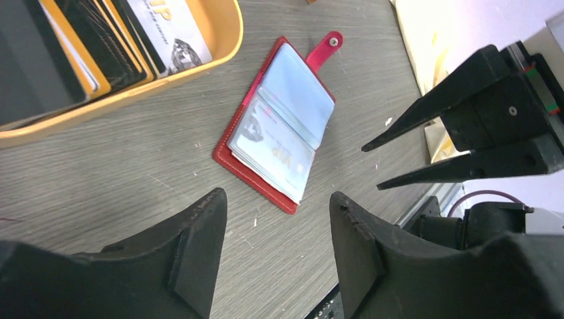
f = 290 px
### How far left/right must the TCP travel to sit in line with the white credit card near (165,18) (cm)? No need to be exact. Reply in plain English.
8 cm left to line up with the white credit card near (165,18).

### Please tell me the depth of the white credit card near (165,18) as seen from the camera. (Unit: cm) No need to be exact. Tell me briefly.
20 cm.

